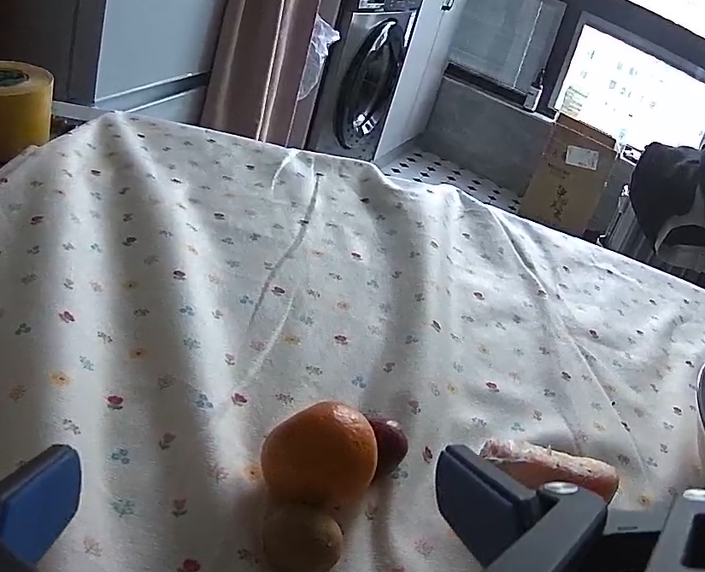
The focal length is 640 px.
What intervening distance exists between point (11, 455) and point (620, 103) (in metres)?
2.939

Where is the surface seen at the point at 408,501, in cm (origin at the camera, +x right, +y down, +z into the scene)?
(2.5, 8.8, 25.0)

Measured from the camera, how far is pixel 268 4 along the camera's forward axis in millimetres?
1121

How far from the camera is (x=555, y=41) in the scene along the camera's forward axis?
2626 millimetres

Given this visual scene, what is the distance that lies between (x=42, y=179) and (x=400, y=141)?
2377 millimetres

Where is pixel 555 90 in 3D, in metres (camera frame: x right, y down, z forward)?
(0.937, -0.877, 2.684)

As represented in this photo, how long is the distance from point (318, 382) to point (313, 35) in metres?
1.267

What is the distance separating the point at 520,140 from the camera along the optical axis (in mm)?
2728

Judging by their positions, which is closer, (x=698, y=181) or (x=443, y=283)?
(x=443, y=283)

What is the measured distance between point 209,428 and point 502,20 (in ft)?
9.359

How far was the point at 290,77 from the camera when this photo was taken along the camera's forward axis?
1302 millimetres

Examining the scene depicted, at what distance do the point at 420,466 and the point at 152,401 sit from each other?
0.386 ft

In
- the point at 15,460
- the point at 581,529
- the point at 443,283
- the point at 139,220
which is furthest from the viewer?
the point at 443,283

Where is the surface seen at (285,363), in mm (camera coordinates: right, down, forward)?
(-31, 36, 298)

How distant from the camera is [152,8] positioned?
91.0 centimetres

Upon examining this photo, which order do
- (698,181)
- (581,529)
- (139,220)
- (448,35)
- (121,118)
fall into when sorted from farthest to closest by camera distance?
(448,35), (698,181), (121,118), (139,220), (581,529)

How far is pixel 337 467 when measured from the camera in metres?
0.216

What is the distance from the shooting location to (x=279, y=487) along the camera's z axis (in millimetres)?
217

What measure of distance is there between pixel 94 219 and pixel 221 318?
0.105 m

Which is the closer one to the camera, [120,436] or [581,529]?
[581,529]

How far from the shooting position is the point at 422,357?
32.4 cm

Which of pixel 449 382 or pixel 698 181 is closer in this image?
pixel 449 382

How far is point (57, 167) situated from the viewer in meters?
0.354
